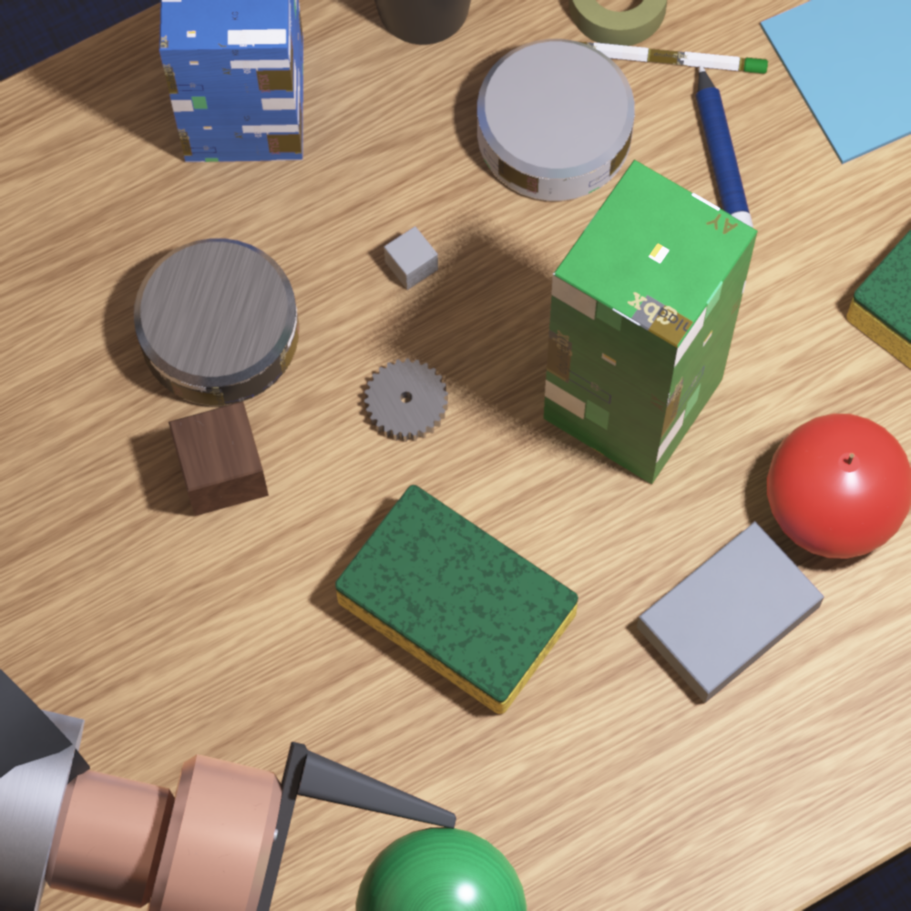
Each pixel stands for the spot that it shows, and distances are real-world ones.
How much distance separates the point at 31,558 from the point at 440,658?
0.223 m

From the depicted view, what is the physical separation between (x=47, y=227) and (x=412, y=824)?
38.6cm

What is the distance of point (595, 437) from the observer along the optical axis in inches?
52.33

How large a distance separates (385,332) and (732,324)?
0.648 ft

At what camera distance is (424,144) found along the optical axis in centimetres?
141.0

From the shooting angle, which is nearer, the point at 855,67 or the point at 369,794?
the point at 369,794

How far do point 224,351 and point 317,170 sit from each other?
13.4 cm

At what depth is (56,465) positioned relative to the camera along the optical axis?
1346 millimetres

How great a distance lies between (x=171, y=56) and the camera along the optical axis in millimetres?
1297

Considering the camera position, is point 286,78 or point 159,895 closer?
point 159,895

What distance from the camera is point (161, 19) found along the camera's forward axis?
1.295 metres

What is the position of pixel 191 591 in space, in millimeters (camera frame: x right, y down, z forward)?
(-136, 70, 1321)

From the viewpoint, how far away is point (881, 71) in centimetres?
141.8

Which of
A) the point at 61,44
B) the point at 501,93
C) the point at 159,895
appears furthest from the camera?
the point at 61,44

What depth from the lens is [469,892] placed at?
0.965 m

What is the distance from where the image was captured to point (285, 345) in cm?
133.4

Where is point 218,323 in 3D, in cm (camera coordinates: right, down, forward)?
(-12.4, -6.9, 133.5)
